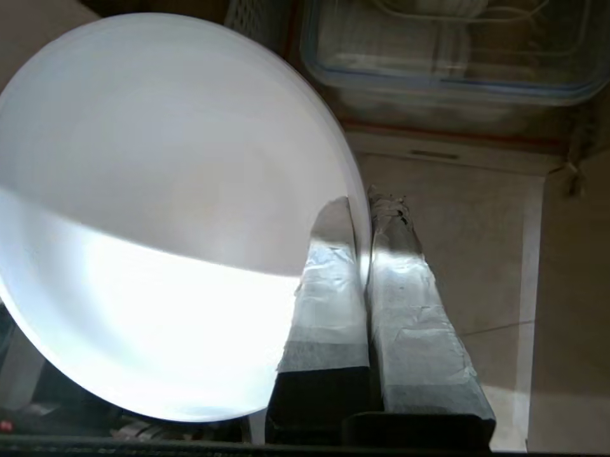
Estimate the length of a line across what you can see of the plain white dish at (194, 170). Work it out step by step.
Physical span: about 11.5 cm
Opposite edges: (47, 358), (282, 60)
Span in the image = sqrt((282 - 47)^2 + (358 - 60)^2) = 380 px
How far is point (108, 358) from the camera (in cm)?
13.4
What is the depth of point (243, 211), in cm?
16.1
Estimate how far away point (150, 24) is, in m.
0.107
